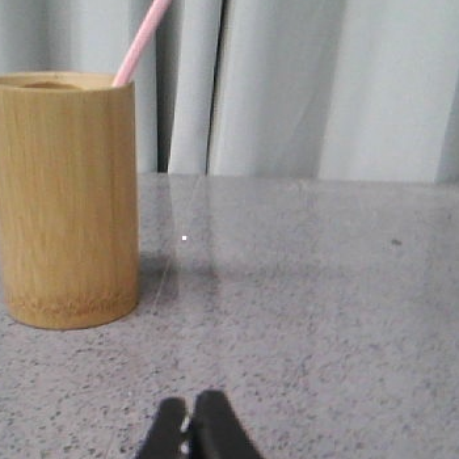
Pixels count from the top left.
[request] Say how far the tool tip is from the bamboo holder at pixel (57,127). Report lengths in centimeters. Just the number.
[reply] 22.6
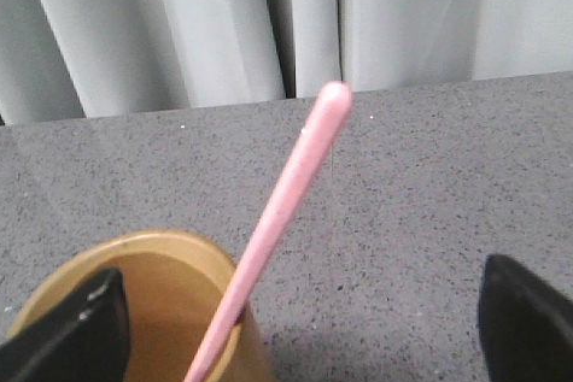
[request] Say how far the tool tip is from the pale pink chopstick. Report lengths in centimeters. Just the number.
[reply] 4.2
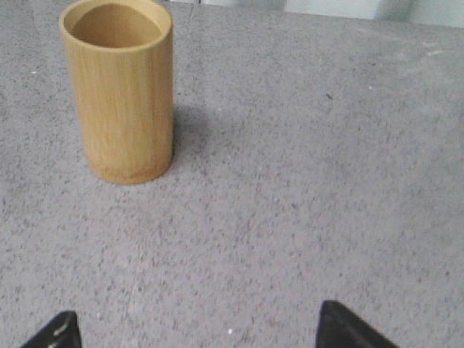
[request] Say how far the tool tip is from the bamboo cylinder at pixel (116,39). Report lengths in centimeters. Just the number.
[reply] 30.5
